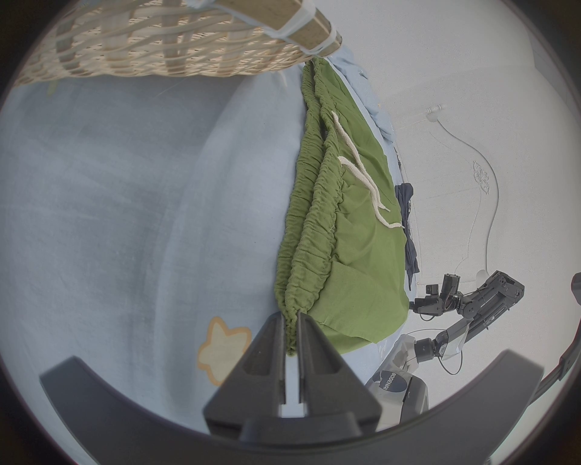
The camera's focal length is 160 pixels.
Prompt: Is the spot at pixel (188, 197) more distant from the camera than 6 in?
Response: no

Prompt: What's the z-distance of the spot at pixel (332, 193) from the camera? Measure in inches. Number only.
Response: 4.7

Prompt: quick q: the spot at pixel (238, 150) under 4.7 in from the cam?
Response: yes

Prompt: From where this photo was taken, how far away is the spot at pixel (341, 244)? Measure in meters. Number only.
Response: 0.120

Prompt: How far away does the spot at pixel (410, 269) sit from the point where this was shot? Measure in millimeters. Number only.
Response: 525

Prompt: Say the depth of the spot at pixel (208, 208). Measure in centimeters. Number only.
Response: 7.0

